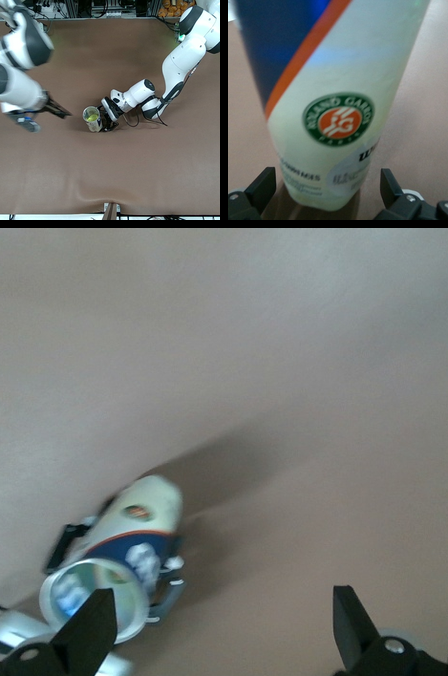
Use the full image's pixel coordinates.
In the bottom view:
Is the robot's tool lined up with the can at (123, 549), allowing 42 mm of error? (Y/N) Answer: N
Along the direction of approach, how far does the can at (123, 549) lie ahead of the tips? Give it in millimeters. Answer: 141
